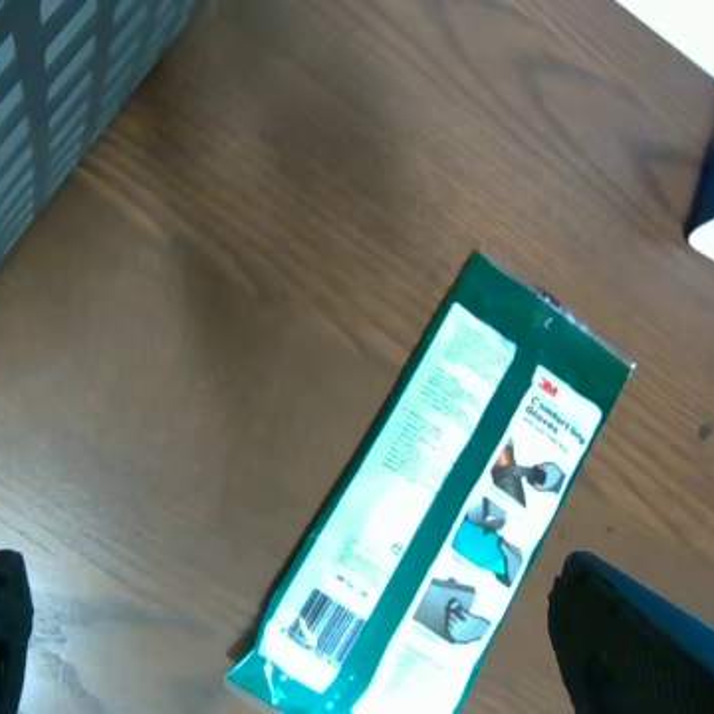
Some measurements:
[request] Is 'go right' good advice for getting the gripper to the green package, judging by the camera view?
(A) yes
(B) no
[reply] (A)
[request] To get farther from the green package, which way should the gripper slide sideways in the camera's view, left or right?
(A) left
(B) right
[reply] (A)
